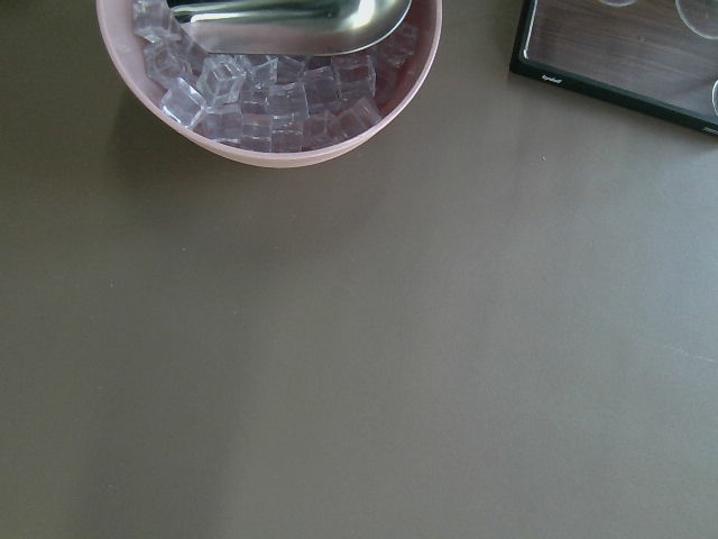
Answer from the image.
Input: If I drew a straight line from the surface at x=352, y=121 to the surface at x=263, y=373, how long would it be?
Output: 18.1 centimetres
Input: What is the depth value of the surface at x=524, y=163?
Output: 40.8 centimetres
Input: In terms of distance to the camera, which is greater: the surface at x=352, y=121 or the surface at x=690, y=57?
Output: The surface at x=690, y=57
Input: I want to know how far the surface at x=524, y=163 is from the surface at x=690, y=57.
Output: 17.7 centimetres
